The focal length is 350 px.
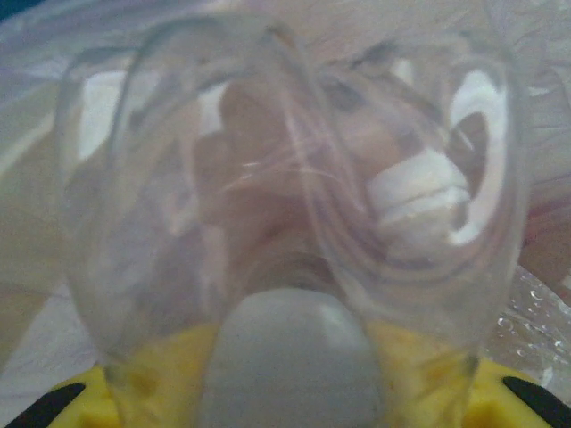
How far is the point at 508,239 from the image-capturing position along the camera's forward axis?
1.083 ft

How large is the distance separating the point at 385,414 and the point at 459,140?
339mm

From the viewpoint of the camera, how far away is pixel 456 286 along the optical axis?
0.304 meters

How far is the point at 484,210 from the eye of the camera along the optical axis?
335 mm

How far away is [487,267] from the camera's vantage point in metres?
0.319

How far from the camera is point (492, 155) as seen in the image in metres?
0.344

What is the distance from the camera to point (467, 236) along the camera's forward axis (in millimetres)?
324

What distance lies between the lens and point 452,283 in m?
0.304

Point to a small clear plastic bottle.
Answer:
[268,223]

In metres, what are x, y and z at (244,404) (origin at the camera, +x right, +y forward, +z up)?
(-0.007, 0.060, -0.033)

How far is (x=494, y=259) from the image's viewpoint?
0.324m

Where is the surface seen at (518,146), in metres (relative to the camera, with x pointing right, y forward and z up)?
(0.230, 0.344, 0.066)
